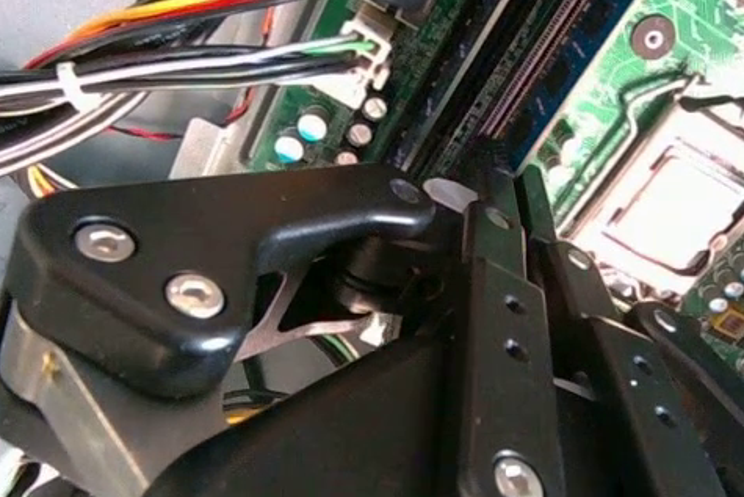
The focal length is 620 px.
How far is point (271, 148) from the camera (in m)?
0.181
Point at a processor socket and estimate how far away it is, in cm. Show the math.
Pixel: (697, 179)
Edge pixels: (624, 272), (738, 131)
Size in pixels = √((738 - 624)² + (272 - 131)²) = 181 px
True size ≈ 5.4 cm
Depth = focal length · true size / size in pixels = 620 · 5.4 / 181 = 18.5 cm
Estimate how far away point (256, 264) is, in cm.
8.5
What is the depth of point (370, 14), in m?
0.149
